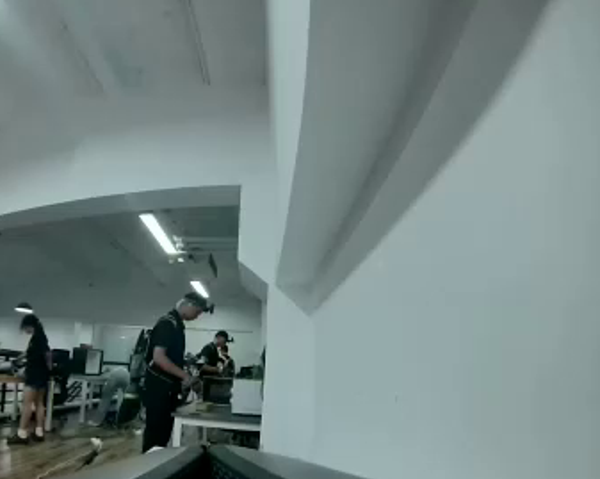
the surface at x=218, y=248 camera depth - 362 centimetres
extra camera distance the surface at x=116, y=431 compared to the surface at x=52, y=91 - 58 centimetres
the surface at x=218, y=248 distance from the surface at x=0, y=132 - 289 centimetres
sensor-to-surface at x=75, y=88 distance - 177 centimetres
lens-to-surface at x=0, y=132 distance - 152 centimetres
